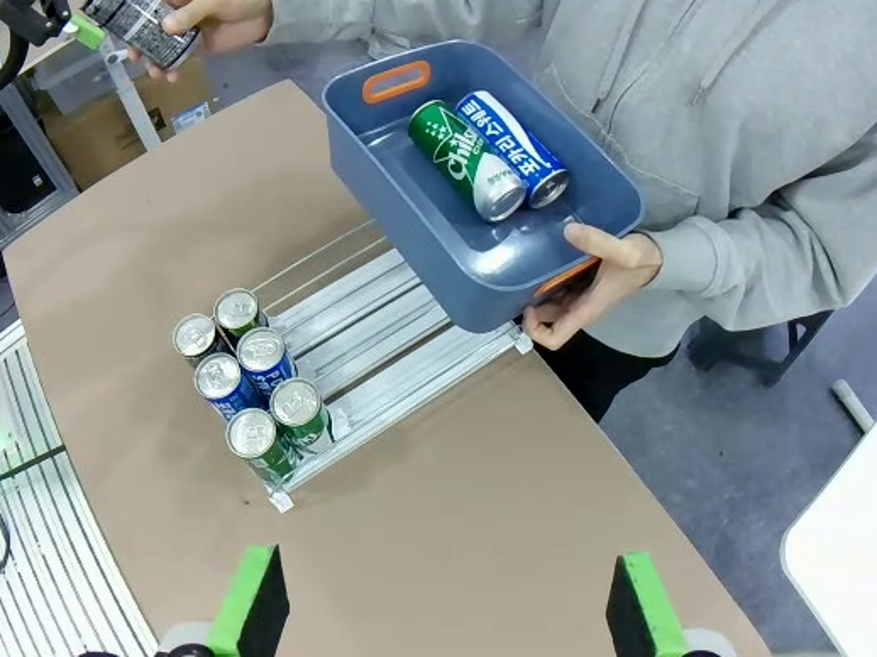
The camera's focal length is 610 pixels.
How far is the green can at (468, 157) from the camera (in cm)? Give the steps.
True span ≈ 5.1 cm
Edges: (447, 178), (486, 142)
Apparent span = √((486 - 447)² + (178 - 142)²) = 53 px
Depth = focal length × true span / apparent span = 610 × 5.1 / 53 = 58.7 cm
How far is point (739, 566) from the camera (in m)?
1.566
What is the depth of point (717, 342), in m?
1.674
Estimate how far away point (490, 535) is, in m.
0.697
